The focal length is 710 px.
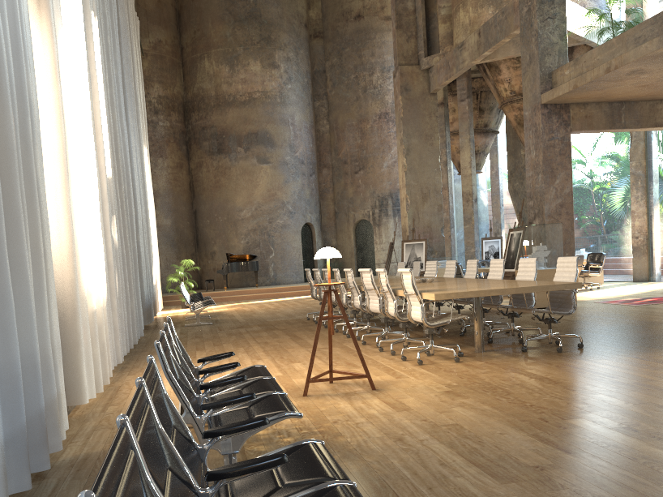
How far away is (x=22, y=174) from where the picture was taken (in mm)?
4214

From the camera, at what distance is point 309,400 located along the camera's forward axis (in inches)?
234

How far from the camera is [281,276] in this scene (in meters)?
26.6

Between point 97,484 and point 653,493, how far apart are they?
9.46ft

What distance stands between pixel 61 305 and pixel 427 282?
5.38 metres

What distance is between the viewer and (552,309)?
817 centimetres

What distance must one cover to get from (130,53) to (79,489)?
14.6m

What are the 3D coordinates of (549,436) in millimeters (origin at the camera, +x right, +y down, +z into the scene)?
(1345, 1156, 4318)

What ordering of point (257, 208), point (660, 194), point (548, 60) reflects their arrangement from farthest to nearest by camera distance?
point (660, 194)
point (257, 208)
point (548, 60)

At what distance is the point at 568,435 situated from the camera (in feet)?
14.1

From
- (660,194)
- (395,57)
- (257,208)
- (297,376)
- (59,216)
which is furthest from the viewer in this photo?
(660,194)

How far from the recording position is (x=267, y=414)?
3.63 metres

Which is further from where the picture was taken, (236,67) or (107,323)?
(236,67)

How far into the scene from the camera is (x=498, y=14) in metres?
16.4

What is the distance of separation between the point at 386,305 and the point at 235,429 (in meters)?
6.02

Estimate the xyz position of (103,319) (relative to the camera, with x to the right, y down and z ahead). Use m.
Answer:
(-2.28, 0.70, 7.03)

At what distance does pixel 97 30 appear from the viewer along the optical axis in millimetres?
9385

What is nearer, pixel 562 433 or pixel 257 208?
pixel 562 433

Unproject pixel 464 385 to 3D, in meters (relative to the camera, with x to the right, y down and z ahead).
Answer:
(1.16, 1.20, 6.16)

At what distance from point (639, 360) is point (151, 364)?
5580 mm

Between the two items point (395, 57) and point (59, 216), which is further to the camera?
point (395, 57)

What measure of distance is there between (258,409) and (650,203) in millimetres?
33482

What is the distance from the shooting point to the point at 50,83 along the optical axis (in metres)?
5.99
